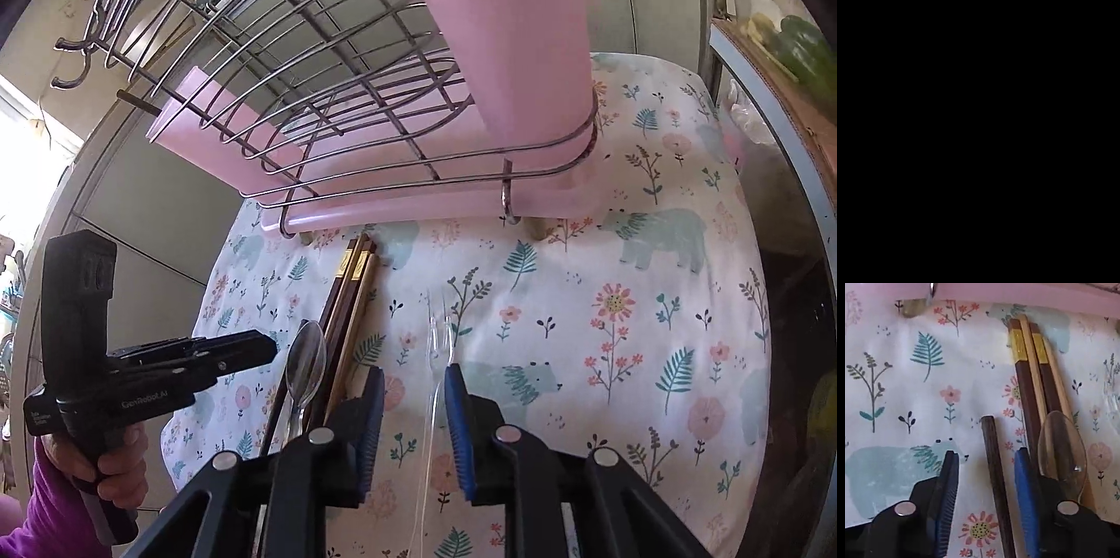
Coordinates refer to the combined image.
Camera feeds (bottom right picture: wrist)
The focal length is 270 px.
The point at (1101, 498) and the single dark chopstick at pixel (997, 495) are 3.1 inches apart.
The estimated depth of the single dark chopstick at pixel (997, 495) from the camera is 5.6 inches.
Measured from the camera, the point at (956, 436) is 5.7 inches away.
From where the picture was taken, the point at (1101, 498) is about 6.6 inches away.
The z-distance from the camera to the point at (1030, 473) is 3.9 inches.
